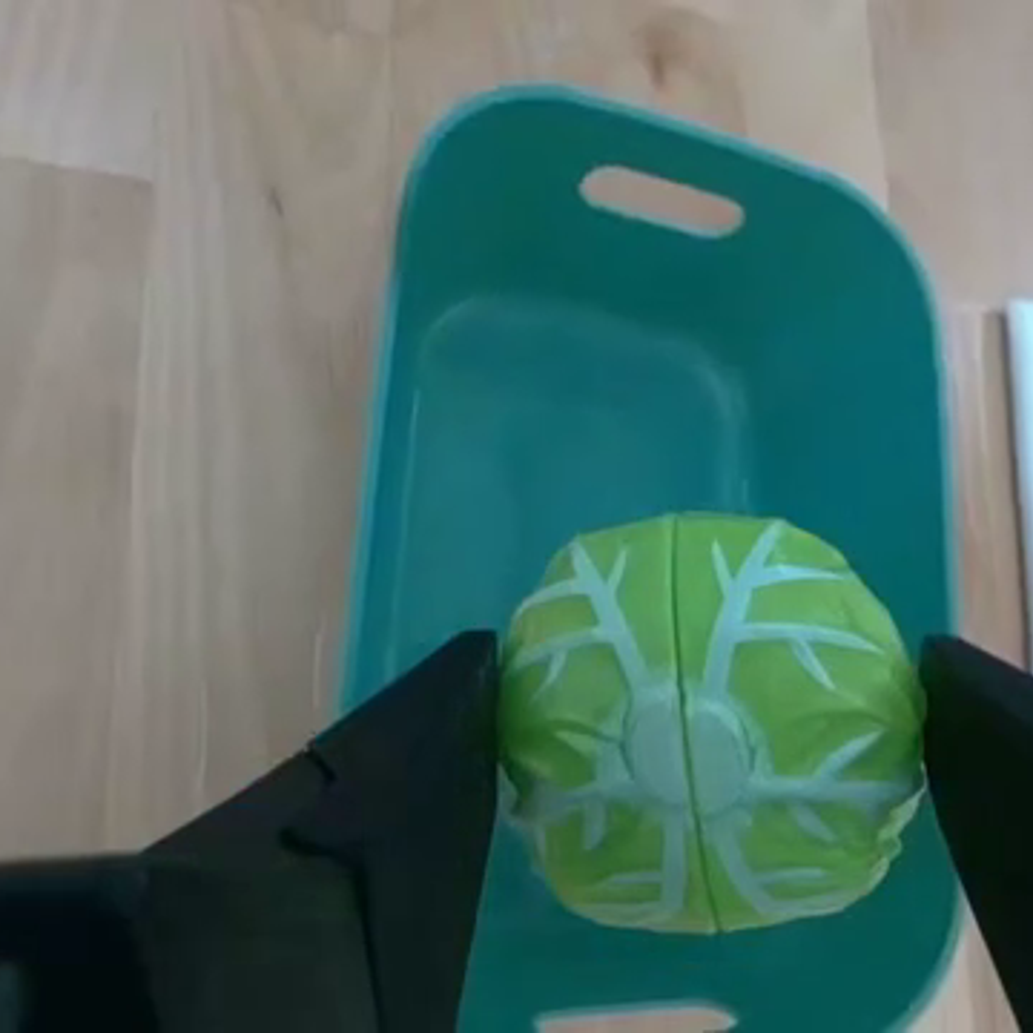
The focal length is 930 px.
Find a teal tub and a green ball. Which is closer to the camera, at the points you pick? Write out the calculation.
Teal tub: at (451, 377), depth ≈ 19.5 cm
Green ball: at (710, 721), depth ≈ 8.5 cm
Comparison: 8.5 < 19.5
Closer to the camera: green ball
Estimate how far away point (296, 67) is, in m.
0.199
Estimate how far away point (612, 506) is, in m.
0.204
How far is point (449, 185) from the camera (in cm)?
15.8
